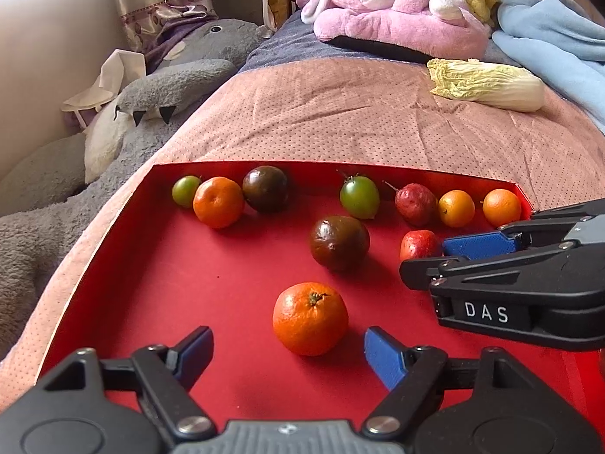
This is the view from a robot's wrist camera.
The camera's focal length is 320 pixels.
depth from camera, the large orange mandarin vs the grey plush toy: closer
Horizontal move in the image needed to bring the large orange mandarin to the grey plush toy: left.
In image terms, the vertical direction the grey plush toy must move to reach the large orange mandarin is down.
